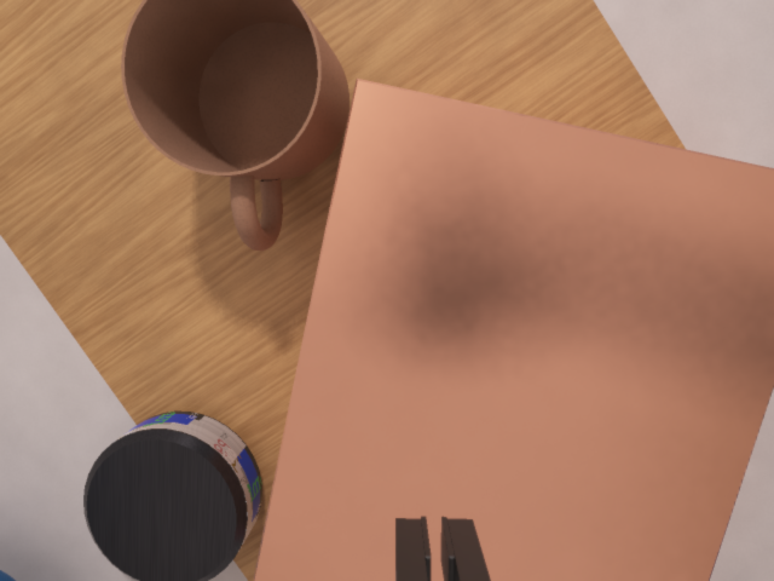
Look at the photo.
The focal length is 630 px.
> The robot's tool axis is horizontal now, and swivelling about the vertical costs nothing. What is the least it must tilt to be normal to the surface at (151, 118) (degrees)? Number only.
0
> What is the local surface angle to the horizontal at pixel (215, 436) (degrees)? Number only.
90
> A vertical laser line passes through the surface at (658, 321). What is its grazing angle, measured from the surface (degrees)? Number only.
90
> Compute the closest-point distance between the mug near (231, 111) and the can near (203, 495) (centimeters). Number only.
10.1
